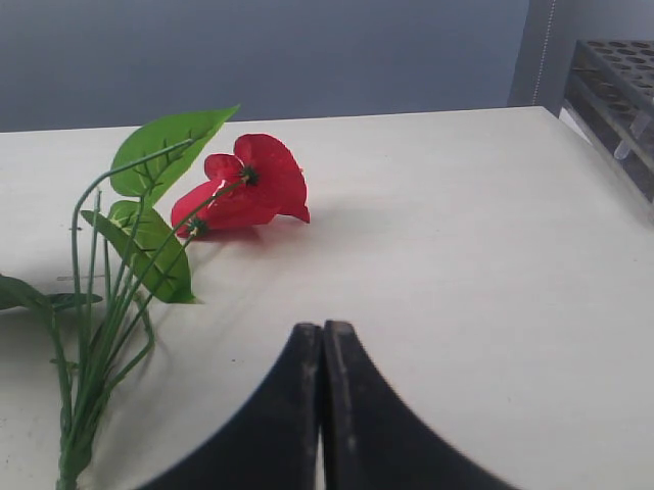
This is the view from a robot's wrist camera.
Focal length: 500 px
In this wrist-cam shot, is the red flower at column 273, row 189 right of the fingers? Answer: no
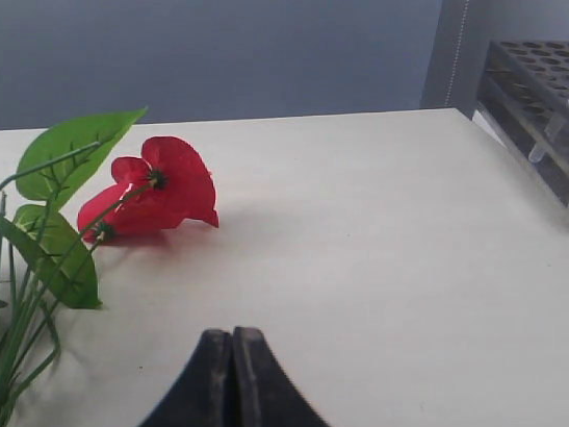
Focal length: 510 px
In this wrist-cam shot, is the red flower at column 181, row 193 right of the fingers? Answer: no
